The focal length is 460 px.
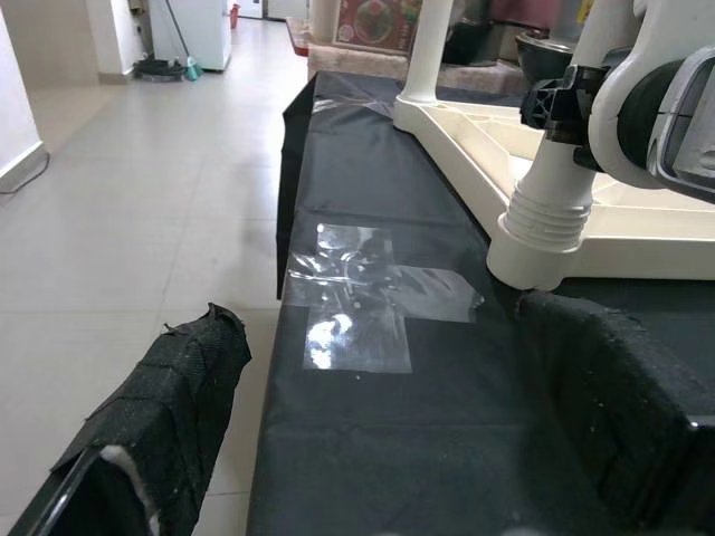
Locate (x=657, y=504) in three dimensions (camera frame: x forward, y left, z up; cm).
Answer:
(6.3, -4.2, -3.3)

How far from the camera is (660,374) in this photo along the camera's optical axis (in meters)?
0.07

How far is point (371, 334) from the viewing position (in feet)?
0.79

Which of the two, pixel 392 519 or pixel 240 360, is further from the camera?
pixel 392 519

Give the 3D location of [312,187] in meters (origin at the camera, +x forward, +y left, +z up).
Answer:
(0.387, 0.041, 0.068)

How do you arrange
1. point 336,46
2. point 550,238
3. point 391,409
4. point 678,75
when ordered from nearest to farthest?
point 678,75 → point 391,409 → point 550,238 → point 336,46

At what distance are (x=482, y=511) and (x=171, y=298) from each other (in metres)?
1.17

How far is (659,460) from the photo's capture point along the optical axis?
0.201ft

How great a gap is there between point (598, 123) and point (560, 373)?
15.5cm

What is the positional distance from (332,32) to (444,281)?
918 millimetres

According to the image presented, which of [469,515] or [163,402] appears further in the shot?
[469,515]

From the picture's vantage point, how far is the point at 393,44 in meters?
1.04

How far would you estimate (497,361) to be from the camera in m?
0.24

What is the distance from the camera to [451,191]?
0.41 meters

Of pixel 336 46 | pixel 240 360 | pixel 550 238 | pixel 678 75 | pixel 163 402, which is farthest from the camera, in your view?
pixel 336 46

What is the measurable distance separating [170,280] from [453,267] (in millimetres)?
1120

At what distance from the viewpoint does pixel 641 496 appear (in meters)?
0.06

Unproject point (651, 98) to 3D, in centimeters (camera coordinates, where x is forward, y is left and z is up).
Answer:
(17.6, -11.5, 6.6)

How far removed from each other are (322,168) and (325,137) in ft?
0.28

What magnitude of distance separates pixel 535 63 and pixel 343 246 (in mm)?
801

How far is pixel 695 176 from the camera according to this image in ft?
0.51

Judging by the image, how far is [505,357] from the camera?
0.784 feet
